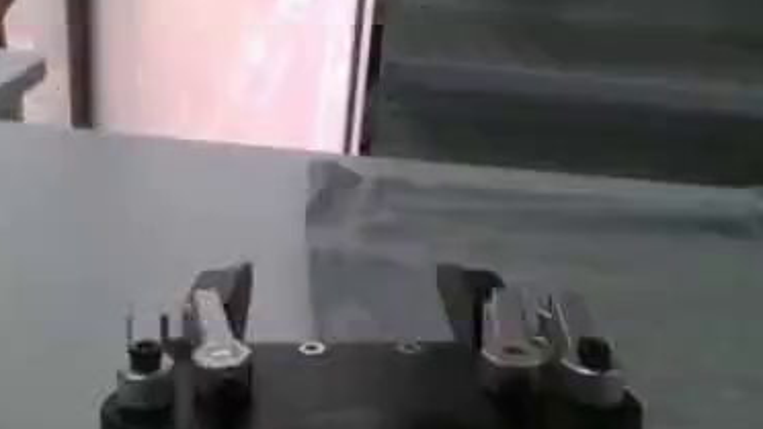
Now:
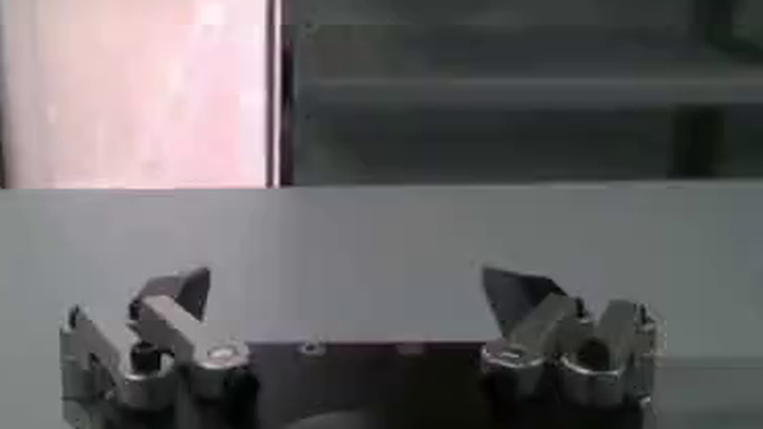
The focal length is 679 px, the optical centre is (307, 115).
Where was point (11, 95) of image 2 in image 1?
[103, 51]
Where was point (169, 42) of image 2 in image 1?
[258, 11]
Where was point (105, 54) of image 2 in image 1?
[196, 19]
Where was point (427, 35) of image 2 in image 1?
[522, 25]
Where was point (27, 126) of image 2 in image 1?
[116, 83]
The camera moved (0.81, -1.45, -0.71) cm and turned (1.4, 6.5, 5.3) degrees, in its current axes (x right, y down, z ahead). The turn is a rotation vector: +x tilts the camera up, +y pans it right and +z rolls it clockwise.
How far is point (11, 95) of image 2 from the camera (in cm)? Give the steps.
In image 1: (103, 51)
Lens distortion: small
Without the rotation = (103, 51) rotated by (-1.4, -6.5, -5.3) degrees = (12, 89)
Disparity in y = 89 - 95 = -6 px, too small to triangulate
Depth by eye ≈ 165.2 cm
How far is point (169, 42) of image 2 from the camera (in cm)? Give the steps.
In image 1: (258, 11)
Lens distortion: small
Without the rotation = (258, 11) rotated by (-1.4, -6.5, -5.3) degrees = (171, 35)
Disparity in y = 35 - 42 = -7 px, too small to triangulate
Depth by eye ≈ 160.9 cm
